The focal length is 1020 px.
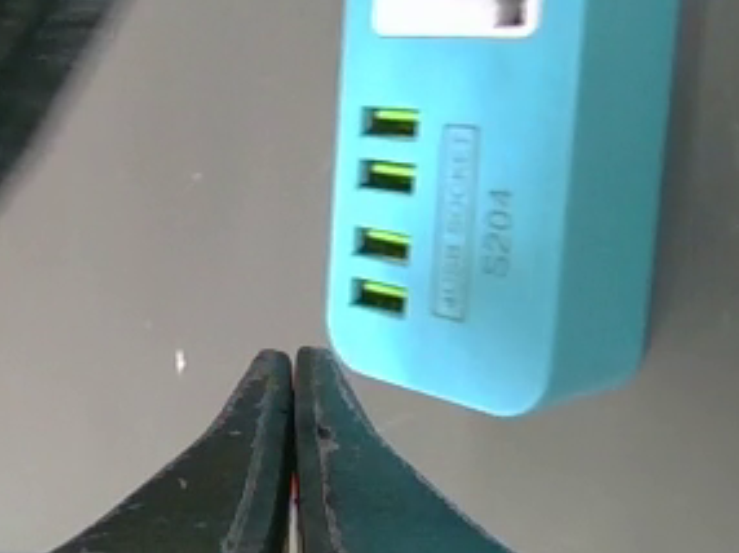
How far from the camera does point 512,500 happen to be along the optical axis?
8.11 inches

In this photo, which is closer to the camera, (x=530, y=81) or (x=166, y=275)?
(x=530, y=81)

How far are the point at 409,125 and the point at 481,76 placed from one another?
0.68 inches

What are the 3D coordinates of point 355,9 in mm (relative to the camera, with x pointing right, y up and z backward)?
(-3, 48, -182)

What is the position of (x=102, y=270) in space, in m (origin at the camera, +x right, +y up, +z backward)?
(-0.081, 0.002, -0.303)

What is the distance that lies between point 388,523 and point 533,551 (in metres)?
0.13

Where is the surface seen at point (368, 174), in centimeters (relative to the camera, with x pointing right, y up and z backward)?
(0.0, 1.9, -18.4)

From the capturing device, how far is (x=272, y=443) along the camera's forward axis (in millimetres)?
106

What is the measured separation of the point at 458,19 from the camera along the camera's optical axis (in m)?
0.17

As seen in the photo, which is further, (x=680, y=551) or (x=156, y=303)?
(x=156, y=303)

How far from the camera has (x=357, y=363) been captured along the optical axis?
0.622 ft

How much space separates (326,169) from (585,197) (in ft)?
0.28

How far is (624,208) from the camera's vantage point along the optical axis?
16.7 centimetres

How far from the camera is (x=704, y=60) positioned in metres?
0.17

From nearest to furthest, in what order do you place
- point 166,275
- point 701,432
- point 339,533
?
point 339,533 < point 701,432 < point 166,275

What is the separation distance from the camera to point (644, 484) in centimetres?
18.6

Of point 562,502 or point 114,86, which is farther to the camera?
point 114,86

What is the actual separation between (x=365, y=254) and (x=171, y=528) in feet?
0.35

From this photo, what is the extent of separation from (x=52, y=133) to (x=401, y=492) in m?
0.26

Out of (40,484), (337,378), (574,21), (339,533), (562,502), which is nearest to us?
(339,533)

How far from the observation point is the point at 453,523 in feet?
0.29

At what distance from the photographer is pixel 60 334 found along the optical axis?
0.32 meters
